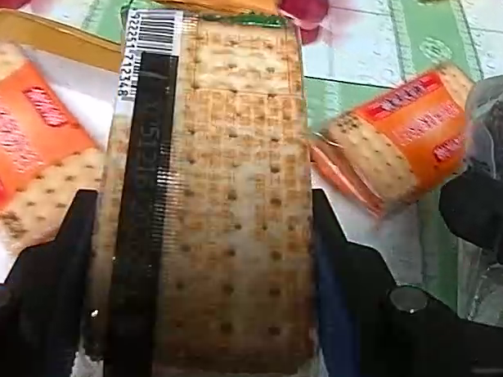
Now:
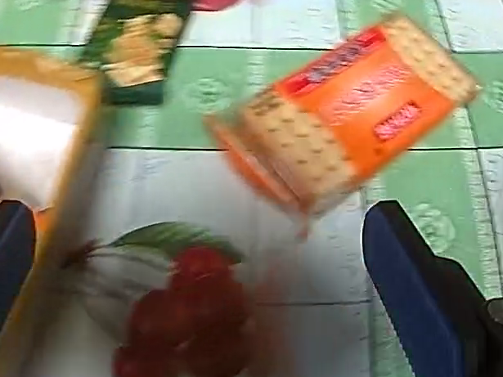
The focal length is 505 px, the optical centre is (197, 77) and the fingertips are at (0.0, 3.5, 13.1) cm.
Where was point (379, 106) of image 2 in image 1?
[437, 134]
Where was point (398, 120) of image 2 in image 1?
[451, 146]
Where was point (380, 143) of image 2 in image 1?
[437, 162]
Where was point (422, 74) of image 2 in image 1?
[467, 113]
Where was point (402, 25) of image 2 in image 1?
[453, 73]
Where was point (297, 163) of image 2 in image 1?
[373, 172]
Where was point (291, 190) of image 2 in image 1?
[369, 194]
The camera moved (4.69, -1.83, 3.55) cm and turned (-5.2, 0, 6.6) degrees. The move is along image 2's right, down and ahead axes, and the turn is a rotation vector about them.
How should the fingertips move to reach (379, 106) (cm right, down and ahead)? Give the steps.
Match in image 1: (437, 134)
Lens distortion: too large to triangulate
Depth by eye ~ 19.9 cm
Right of the camera ~ 7.6 cm
Down from the camera ~ 1.2 cm
Offset = (right, down, depth) - fingertips = (7.6, 1.2, 19.9) - (0.0, 3.5, 13.1) = (7.6, -2.3, 6.8) cm
Is that point where the fingertips would close? no
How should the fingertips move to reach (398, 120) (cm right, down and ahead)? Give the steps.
Match in image 1: (451, 146)
Lens distortion: too large to triangulate
Depth by eye ~ 19.4 cm
Right of the camera ~ 8.2 cm
Down from the camera ~ 1.8 cm
Offset = (right, down, depth) - fingertips = (8.2, 1.8, 19.4) - (0.0, 3.5, 13.1) = (8.2, -1.7, 6.3) cm
Is that point where the fingertips would close? no
